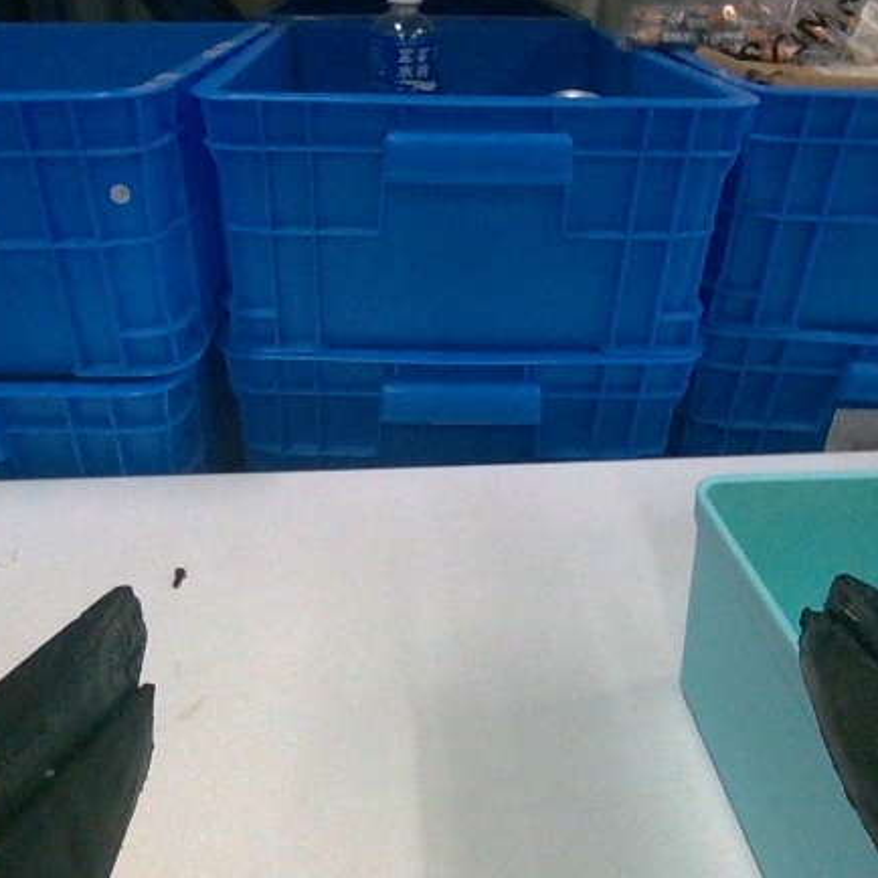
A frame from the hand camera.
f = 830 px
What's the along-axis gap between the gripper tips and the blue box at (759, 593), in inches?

Approx. 4.7 in.

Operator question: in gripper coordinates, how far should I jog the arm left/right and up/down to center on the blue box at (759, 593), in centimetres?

10.3 cm to the right and 11.1 cm down.

